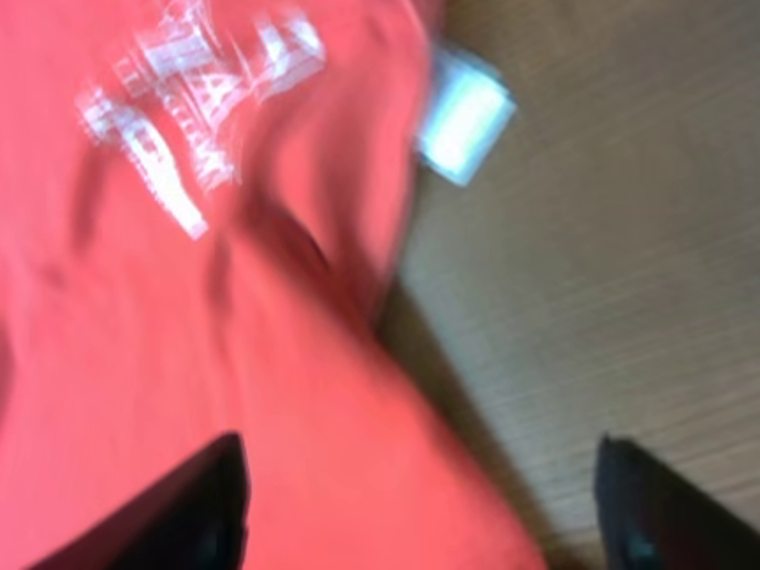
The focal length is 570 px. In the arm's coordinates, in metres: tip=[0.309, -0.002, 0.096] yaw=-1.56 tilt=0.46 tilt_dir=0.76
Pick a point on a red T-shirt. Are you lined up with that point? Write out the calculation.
Red T-shirt: at (152, 95)
Going straight down, the gripper lands at: (536, 324)
Gap right in the picture ~ -0.163 m
Gap up in the picture ~ 0.086 m
Picture right, in the arm's axes = (cos(yaw), sin(yaw)) = (cos(-1.56), sin(-1.56)) = (0.011, -1.000)
Picture up, in the arm's axes = (-sin(yaw), cos(yaw)) = (1.000, 0.011)
Move = gap right * picture right + gap up * picture up = -0.163 * (0.011, -1.000) + 0.086 * (1.000, 0.011) = (0.084, 0.164) m
New position = tip + move = (0.309, -0.002) + (0.084, 0.164) = (0.393, 0.162) m
Length of the move = sqrt(0.084**2 + 0.164**2) = 0.184 m
Lined up (within 0.02 m)? 0.184 >= 0.02, so no
